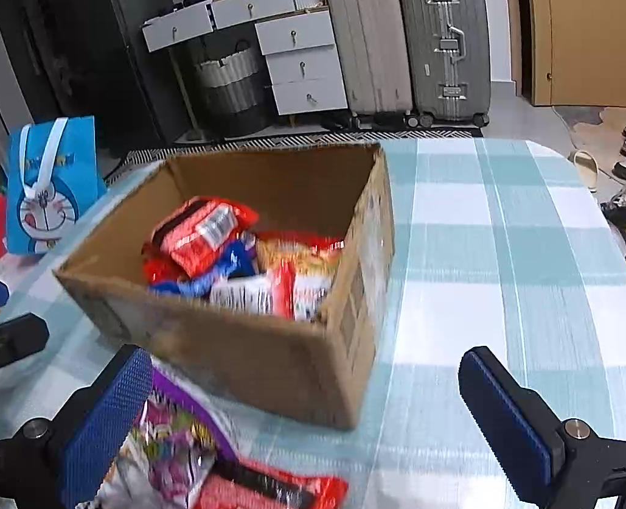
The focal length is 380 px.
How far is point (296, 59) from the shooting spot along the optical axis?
1.819 m

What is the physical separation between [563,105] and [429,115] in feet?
3.666

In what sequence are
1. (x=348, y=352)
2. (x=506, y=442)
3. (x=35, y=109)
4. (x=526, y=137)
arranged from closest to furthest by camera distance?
(x=506, y=442)
(x=348, y=352)
(x=526, y=137)
(x=35, y=109)

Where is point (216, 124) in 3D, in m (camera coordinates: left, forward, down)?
(0.636, 2.301, -0.854)

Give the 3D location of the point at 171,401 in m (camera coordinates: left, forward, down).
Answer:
(0.080, 0.190, 0.084)

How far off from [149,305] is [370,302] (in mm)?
134

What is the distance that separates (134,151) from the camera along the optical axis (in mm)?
2562

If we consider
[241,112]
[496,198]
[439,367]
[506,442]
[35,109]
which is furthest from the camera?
[35,109]

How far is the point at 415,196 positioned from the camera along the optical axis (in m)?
0.428

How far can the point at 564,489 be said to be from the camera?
4.9cm

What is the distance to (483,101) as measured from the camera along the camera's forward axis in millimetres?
1682

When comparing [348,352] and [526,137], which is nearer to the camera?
[348,352]

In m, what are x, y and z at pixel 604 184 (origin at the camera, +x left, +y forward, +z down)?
(-1.208, 1.178, -0.281)

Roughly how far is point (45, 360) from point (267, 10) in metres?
1.945

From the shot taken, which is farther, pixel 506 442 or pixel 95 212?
pixel 95 212

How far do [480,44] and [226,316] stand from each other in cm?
188.6

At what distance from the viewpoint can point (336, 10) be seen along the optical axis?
155.8cm

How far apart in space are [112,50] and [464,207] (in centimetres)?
270.8

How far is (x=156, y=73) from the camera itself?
2283 millimetres

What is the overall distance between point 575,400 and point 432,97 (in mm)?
1831

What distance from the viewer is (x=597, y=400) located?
19.7cm

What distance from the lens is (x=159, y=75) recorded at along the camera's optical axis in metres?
2.304
